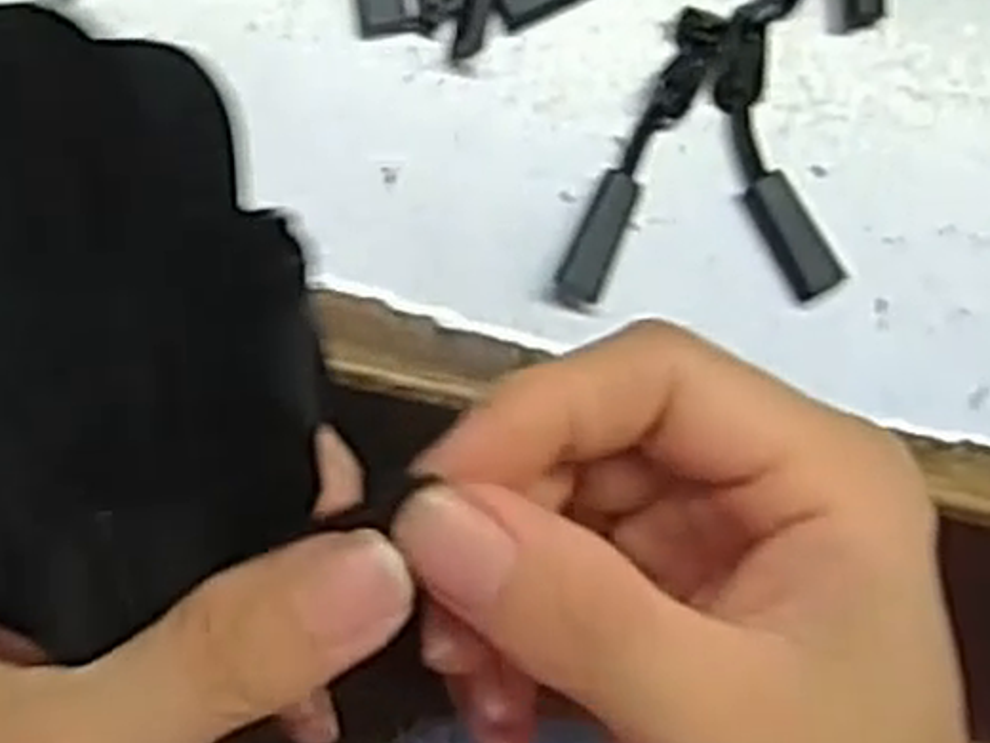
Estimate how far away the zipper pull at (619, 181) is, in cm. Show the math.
Opposite edges: (711, 13), (566, 307)
Real span ≈ 6.0 cm
Apparent span = sqrt((711 - 566)^2 + (307 - 13)^2) = 328 px
Focal length ≈ 1450 px
Depth = focal length * real span / apparent span = 1450 * 6.0 / 328 = 26.5 cm
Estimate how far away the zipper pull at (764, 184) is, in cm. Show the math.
Opposite edges: (734, 21), (824, 294)
Real span ≈ 5.3 cm
Apparent span = sqrt((824 - 734)^2 + (294 - 21)^2) = 287 px
Depth = focal length * real span / apparent span = 1450 * 5.3 / 287 = 26.8 cm
